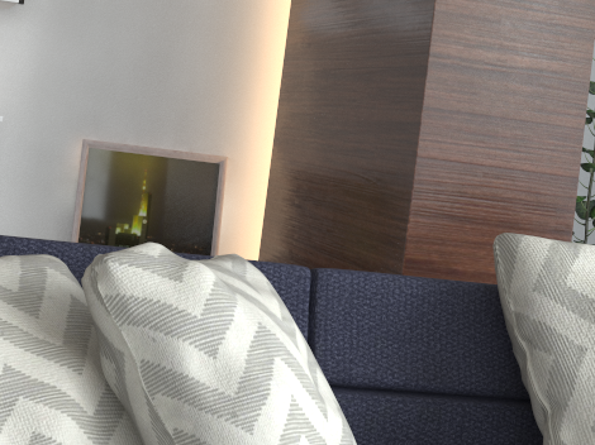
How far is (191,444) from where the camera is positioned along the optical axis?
1.23 m

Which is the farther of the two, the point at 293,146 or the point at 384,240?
the point at 293,146

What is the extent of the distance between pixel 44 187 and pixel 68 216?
0.13 m

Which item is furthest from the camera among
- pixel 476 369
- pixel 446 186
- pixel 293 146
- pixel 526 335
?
pixel 293 146

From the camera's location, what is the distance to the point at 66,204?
143 inches

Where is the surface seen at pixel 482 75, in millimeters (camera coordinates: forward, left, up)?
(2808, -458, 367)

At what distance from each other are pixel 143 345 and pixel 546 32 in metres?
1.90

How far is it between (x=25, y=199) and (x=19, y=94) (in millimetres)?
343

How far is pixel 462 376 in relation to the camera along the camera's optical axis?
1740 millimetres

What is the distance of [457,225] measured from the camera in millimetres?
2828

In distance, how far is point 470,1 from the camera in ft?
9.10

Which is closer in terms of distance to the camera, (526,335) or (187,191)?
(526,335)

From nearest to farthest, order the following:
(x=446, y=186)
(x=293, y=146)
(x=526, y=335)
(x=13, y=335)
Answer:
(x=13, y=335)
(x=526, y=335)
(x=446, y=186)
(x=293, y=146)

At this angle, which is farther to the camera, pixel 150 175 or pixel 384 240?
pixel 150 175

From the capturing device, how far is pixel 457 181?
9.24 ft

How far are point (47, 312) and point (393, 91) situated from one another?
1744 millimetres

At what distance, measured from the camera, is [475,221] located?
9.34 feet

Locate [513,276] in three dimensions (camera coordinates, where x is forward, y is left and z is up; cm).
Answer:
(170, -31, -7)

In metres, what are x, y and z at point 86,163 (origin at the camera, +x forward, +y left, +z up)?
(3.63, 0.69, 0.19)

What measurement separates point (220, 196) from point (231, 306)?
8.15 feet

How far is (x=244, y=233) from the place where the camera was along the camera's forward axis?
3.87 metres

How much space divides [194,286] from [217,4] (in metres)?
2.57

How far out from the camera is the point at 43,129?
11.8ft
